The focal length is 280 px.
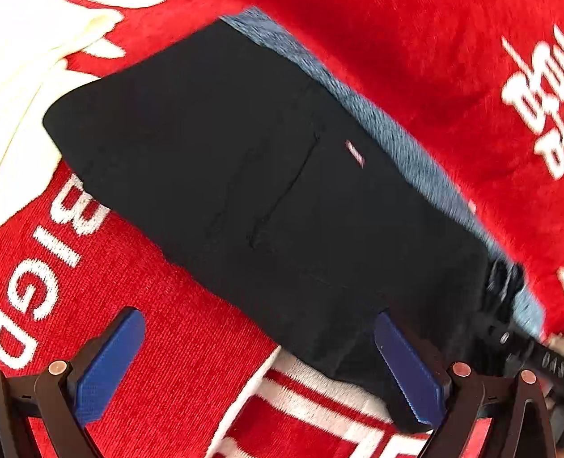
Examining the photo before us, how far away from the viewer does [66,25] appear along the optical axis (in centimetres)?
12.9

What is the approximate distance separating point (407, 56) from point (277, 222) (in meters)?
0.221

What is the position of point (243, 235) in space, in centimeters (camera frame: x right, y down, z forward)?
(-2.1, 0.3, 14.7)

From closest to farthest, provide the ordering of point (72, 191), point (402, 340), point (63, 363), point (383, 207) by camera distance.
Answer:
point (63, 363), point (402, 340), point (72, 191), point (383, 207)

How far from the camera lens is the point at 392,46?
8.52 inches

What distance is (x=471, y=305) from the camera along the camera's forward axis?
0.209 metres

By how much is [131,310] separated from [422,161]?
0.246 metres

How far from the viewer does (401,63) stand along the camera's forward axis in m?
0.227

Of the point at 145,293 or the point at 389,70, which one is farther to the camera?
the point at 389,70

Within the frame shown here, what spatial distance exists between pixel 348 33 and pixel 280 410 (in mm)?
334

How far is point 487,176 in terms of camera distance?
10.87 inches

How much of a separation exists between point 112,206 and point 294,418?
17.5cm

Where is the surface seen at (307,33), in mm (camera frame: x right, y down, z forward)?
(32, -208, 242)

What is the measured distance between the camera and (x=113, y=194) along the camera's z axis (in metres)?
0.117

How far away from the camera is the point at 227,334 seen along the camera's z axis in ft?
0.504

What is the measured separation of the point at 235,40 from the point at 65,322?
0.211m

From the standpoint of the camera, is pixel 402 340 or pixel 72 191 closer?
pixel 402 340

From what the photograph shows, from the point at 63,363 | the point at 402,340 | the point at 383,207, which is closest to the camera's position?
the point at 63,363

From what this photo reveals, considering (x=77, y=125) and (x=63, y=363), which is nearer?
(x=63, y=363)

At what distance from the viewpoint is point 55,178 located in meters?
0.119

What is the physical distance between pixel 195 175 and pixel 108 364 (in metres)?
0.100

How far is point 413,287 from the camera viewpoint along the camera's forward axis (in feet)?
0.672

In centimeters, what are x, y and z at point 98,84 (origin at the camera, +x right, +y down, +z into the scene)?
(-9.8, -8.0, 11.1)
